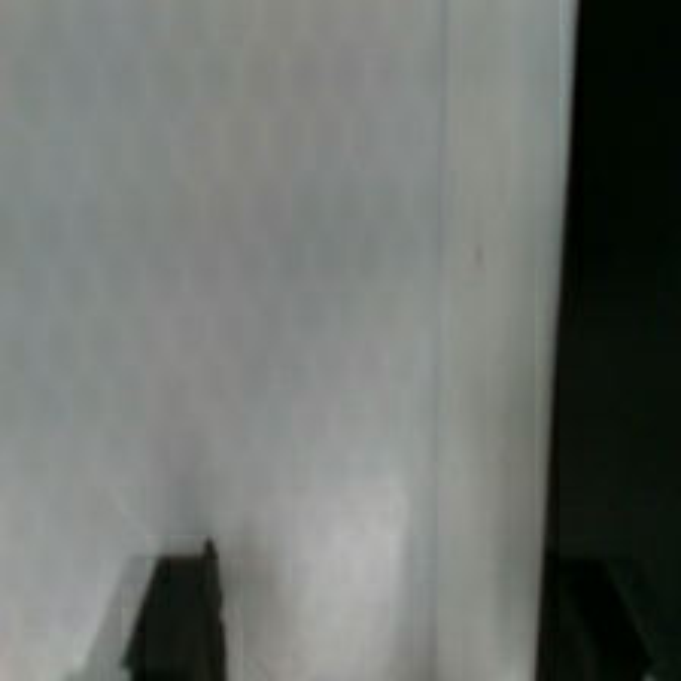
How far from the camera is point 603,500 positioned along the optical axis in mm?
111

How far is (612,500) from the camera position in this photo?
0.112m

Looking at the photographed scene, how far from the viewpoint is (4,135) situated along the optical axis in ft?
0.298
